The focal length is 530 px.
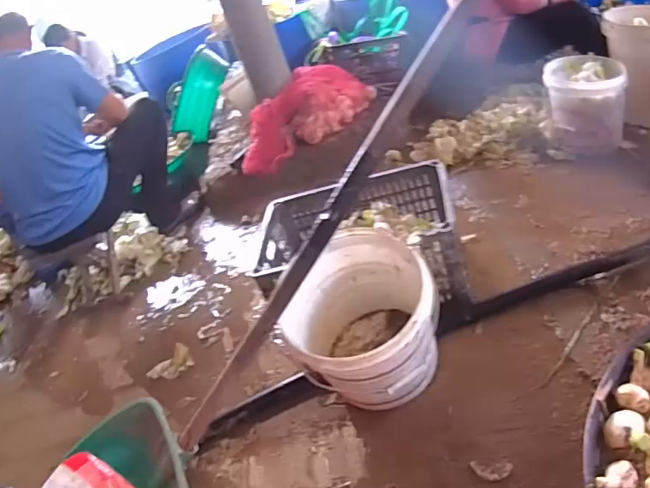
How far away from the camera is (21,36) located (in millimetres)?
1459

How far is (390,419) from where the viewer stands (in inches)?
39.75

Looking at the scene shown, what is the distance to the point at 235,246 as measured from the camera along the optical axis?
70.12 inches

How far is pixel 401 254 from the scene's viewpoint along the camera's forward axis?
3.241ft

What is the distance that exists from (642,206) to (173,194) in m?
1.69

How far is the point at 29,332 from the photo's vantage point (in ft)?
6.56

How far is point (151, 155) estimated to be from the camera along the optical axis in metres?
1.95

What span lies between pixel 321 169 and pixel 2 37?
1243 millimetres

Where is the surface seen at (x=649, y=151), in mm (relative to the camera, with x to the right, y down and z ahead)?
(1021, -322, 1453)

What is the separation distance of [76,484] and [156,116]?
1580mm

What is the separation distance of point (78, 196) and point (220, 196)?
1.853 feet

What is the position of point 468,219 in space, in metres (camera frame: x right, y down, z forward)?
(0.396, -0.071, 1.439)

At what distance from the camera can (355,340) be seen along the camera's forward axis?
1137mm

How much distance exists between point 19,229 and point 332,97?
1.22 metres

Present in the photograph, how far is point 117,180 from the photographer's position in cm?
169.9

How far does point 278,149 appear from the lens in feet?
6.03

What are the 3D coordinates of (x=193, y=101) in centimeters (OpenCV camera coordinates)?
(-66.0, -70.5, 250.6)
